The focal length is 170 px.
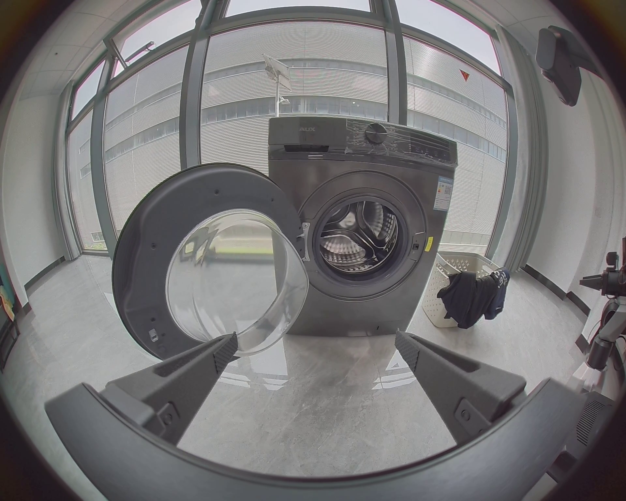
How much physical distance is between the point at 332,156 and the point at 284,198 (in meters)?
0.184

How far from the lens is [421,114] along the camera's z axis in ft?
3.032

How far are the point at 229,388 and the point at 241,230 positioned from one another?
0.599 m

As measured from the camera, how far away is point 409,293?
0.605 m

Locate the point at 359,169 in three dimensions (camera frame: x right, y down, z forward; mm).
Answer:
(129, -226, 437)

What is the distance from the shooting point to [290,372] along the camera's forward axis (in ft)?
1.853

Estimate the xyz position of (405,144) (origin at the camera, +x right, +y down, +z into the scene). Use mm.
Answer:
(261, -298, 393)

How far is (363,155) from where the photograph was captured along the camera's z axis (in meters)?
0.416

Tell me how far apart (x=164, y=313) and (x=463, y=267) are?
4.311ft

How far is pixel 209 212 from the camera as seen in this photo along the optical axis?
24.8 cm

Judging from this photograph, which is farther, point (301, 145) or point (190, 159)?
point (190, 159)

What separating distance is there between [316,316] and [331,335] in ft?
0.480

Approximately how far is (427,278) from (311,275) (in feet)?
1.485

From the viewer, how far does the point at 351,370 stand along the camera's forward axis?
57.3 cm

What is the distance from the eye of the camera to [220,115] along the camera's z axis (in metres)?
0.949

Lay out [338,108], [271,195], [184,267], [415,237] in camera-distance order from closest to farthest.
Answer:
[184,267]
[271,195]
[415,237]
[338,108]

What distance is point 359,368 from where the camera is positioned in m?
0.580

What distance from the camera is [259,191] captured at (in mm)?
320

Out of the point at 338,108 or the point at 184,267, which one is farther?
the point at 338,108

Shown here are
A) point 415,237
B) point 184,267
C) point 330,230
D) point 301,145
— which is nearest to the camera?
point 184,267

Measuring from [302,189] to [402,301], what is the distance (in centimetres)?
57.0

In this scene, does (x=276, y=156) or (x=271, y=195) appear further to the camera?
(x=276, y=156)

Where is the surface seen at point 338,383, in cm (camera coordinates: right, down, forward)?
(9.7, 49.7, 52.5)
